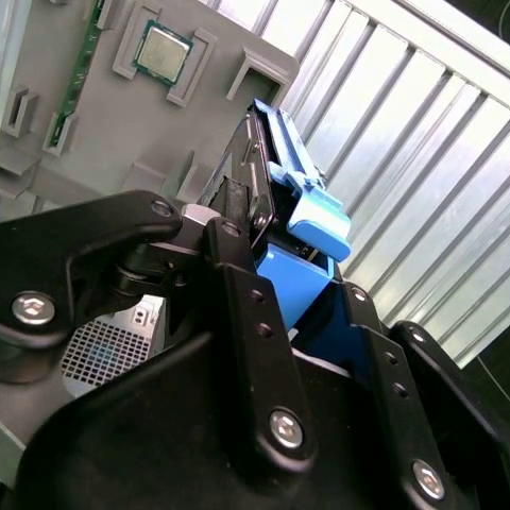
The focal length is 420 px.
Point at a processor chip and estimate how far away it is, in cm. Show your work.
Pixel: (163, 52)
Edge pixels: (140, 43), (183, 64)
Span in the image = √((183 - 140)² + (64 - 43)²) = 48 px
True span ≈ 3.5 cm
Distance from the camera = focal length × true span / span in the image = 420 × 3.5 / 48 = 30.6 cm
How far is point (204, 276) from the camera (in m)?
0.102
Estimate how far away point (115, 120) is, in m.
0.363
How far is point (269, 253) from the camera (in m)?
0.120
